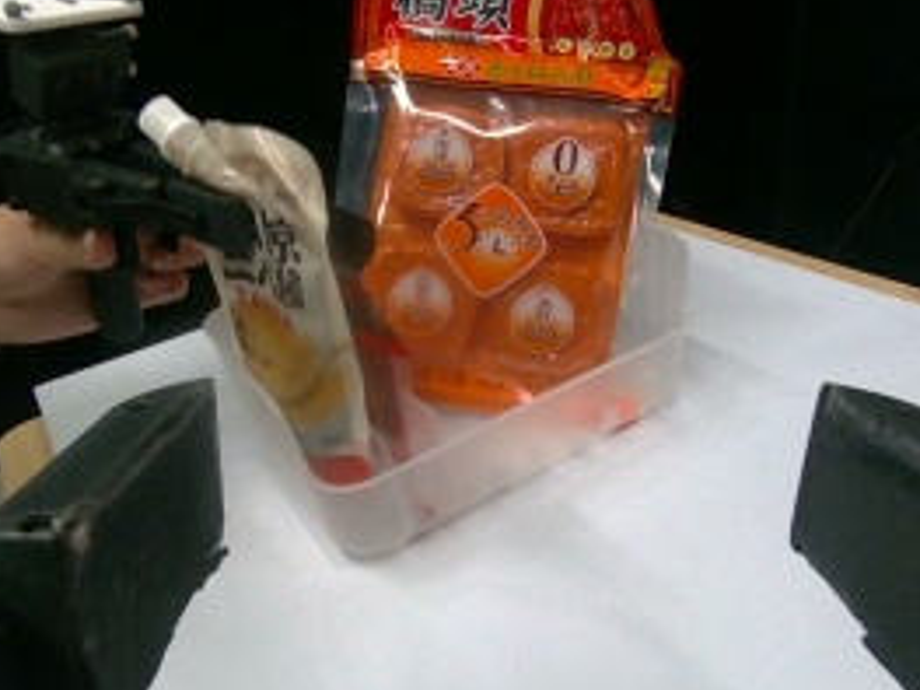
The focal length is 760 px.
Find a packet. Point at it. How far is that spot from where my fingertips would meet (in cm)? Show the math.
Where the fingertips would meet: at (492, 435), depth ~ 11.2 cm
Packet: at (512, 85), depth ~ 41.6 cm
Ahead = object depth - fingertip depth = 41.6 - 11.2 = 30.4 cm
Right of the fingertips ~ 3.5 cm
Down from the fingertips ~ -17.4 cm
Distance = sqrt(ahead**2 + right**2 + down**2) = sqrt(30.4**2 + 3.5**2 + (-17.4)**2) = 35.2 cm
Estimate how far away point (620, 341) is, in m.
0.44
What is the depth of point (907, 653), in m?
0.07
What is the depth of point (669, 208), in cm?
168.7
